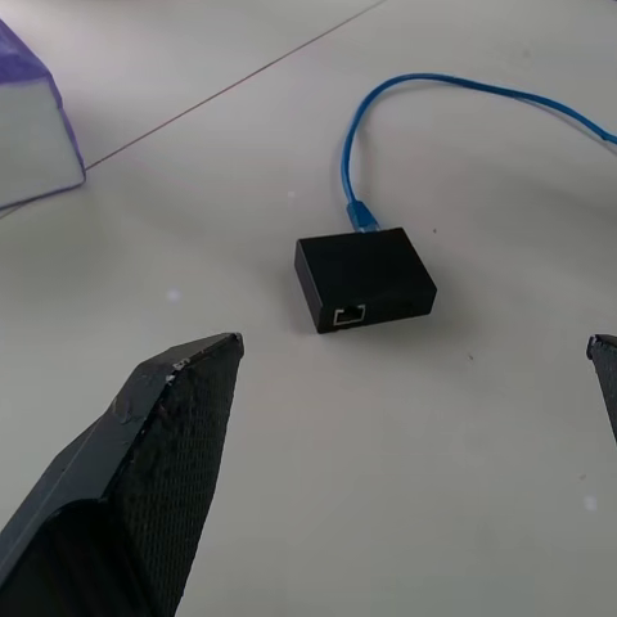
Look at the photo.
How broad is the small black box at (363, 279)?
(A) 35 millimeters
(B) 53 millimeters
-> B
